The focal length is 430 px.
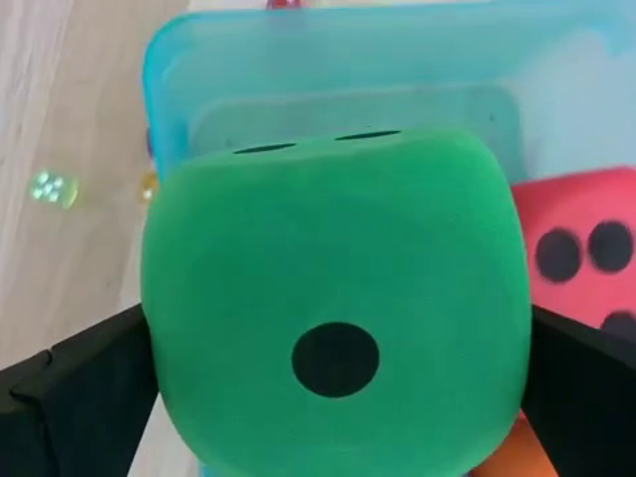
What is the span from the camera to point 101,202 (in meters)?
0.18

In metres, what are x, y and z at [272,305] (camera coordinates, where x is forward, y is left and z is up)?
(0.077, 0.008, -0.012)

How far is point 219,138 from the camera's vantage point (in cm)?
19.5

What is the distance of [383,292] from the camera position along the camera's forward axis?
7.8 centimetres

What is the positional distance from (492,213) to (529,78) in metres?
0.19

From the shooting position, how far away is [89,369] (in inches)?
2.65

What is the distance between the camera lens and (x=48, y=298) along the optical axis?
18.0cm

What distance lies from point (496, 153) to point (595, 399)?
174 millimetres

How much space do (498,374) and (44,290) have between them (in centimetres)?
18.4

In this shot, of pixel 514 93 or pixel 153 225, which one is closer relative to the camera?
pixel 153 225

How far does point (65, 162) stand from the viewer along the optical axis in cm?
18.1

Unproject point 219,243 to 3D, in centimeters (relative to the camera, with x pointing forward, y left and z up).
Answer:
(7.5, 1.8, -0.1)

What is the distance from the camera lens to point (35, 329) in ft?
0.59

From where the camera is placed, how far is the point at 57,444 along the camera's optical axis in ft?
0.20

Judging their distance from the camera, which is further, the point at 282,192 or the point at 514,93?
the point at 514,93

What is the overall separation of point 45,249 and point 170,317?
139mm

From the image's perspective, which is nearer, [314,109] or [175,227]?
[175,227]

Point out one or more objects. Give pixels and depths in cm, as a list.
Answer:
- green die [334,277]: 7.7 cm
- tray [394,66]: 21.4 cm
